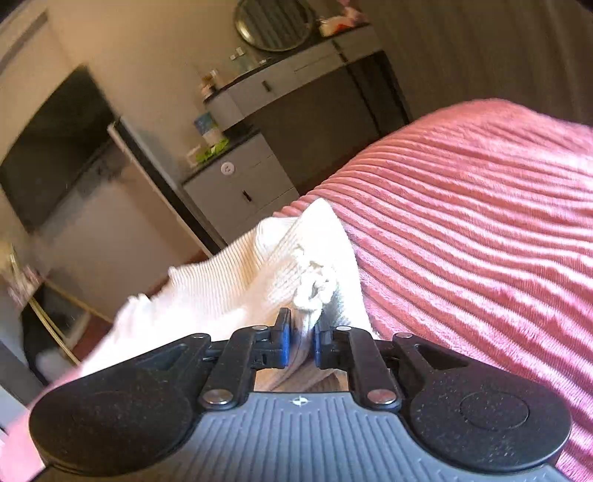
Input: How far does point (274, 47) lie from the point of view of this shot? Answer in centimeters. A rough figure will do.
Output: 113 centimeters
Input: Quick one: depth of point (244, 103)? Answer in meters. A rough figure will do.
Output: 0.96 meters
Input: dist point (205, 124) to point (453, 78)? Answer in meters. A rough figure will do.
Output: 1.14 meters
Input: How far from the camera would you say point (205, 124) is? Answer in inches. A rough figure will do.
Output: 48 inches
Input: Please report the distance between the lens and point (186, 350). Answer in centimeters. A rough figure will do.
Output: 8 centimeters
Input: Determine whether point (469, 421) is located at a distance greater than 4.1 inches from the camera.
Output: no
